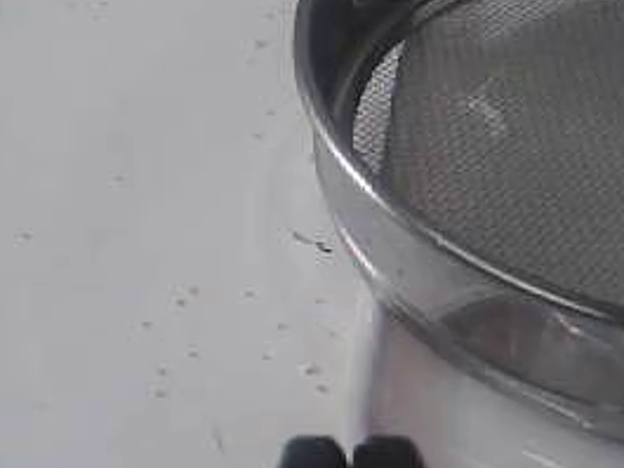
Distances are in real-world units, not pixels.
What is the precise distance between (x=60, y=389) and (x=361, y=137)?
0.366ft

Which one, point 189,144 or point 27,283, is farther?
point 189,144

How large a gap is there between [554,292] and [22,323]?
0.155 m

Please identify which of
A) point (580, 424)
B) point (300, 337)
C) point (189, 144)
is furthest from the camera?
point (189, 144)

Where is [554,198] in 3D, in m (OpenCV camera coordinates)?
(0.069, -0.010, 0.326)

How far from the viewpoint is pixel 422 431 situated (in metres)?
0.280

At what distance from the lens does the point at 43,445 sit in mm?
290

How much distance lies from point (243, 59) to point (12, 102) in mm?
79

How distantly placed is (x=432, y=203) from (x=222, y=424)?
9.0 cm

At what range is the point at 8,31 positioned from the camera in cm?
42.2

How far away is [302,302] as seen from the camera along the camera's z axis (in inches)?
12.41

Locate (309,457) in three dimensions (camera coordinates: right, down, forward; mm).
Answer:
(0, 21, 111)

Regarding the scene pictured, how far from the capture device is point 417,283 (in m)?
0.272

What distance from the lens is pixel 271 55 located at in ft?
1.306

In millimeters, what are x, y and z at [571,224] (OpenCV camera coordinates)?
(71, -3, 317)

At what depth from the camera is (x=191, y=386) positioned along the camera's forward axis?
0.979 ft

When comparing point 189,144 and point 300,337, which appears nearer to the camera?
point 300,337

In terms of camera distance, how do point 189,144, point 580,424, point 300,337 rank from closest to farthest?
point 580,424 → point 300,337 → point 189,144

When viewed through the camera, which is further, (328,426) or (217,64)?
(217,64)

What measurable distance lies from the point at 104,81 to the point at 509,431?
19.4 centimetres

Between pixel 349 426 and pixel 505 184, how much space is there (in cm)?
9.3

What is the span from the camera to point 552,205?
0.324m

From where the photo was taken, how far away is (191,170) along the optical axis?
359 mm
